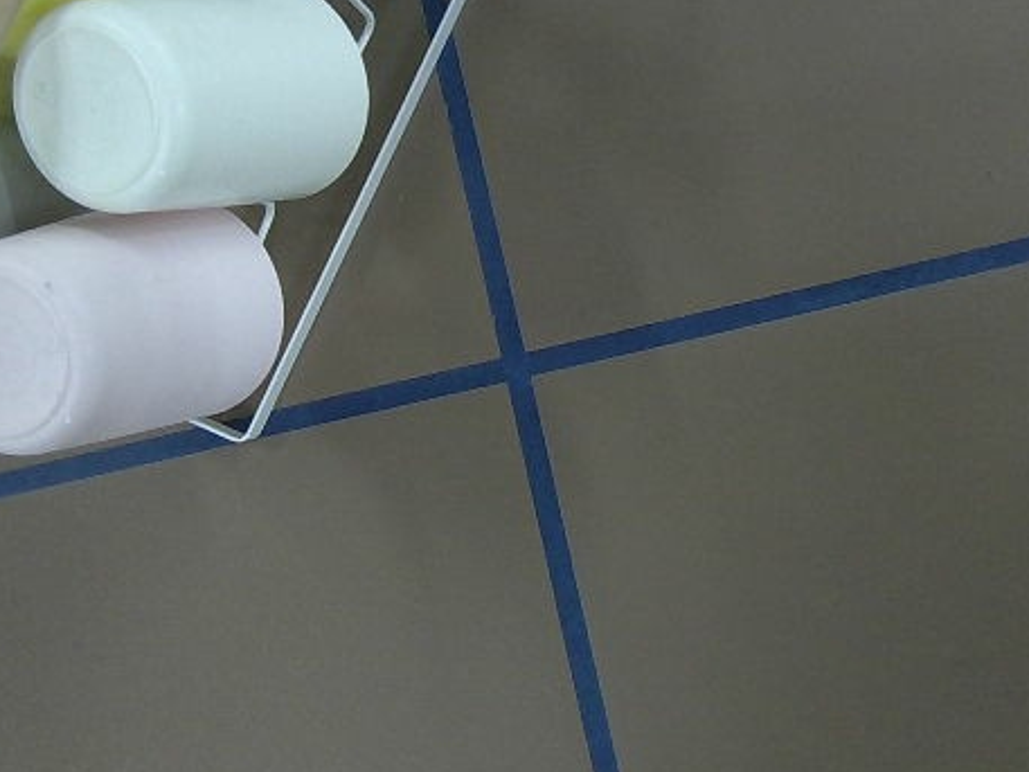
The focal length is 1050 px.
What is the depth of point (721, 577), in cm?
42.0
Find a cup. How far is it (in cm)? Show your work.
Position in the image: (88, 329)
Edges: (73, 218), (125, 433)
Span in pixels = sqrt((125 - 73)^2 + (433 - 218)^2) = 221 px
Actual span: about 6.1 cm
Depth = focal length * actual span / span in pixels = 1050 * 6.1 / 221 = 29.0 cm
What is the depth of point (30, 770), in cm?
42.6
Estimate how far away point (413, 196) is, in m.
0.434
